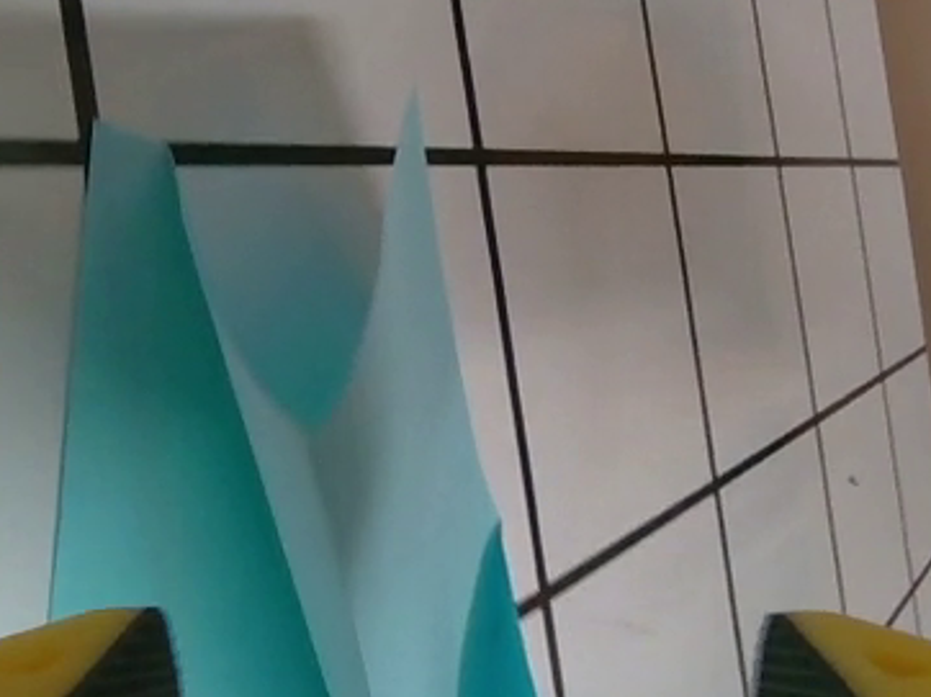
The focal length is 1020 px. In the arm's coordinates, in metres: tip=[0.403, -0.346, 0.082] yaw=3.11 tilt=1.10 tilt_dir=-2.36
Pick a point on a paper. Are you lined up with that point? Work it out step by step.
Paper: pixel (276, 479)
Spot straight below the gripper: (34, 619)
Offset right in the picture ≈ 0.041 m
Offset up in the picture ≈ 0.020 m
Picture right, in the arm's axes = (cos(yaw), sin(yaw)) = (cos(3.11), sin(3.11)) = (-1.000, 0.032)
Picture up, in the arm's axes = (-sin(yaw), cos(yaw)) = (-0.032, -1.000)
Move = offset right × picture right + offset up × picture up = 0.041 × (-1.000, 0.032) + 0.020 × (-0.032, -1.000) = (-0.042, -0.019) m
Goal = tip + move = (0.403, -0.346) + (-0.042, -0.019) = (0.361, -0.365) m
Length of the move = √((-0.042)² + (-0.019)²) = 0.046 m
Lined up (within 0.02 m)? 0.046 ≥ 0.02, so no
